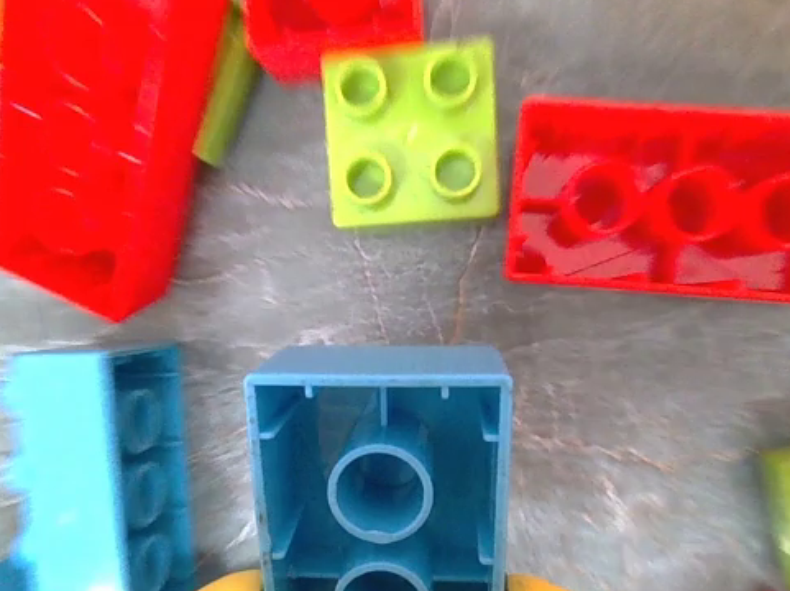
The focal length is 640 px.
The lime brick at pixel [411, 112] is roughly 3 centimeters across.
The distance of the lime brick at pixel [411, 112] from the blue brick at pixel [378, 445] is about 7 centimeters.
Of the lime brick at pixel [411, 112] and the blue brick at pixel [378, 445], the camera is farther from the lime brick.
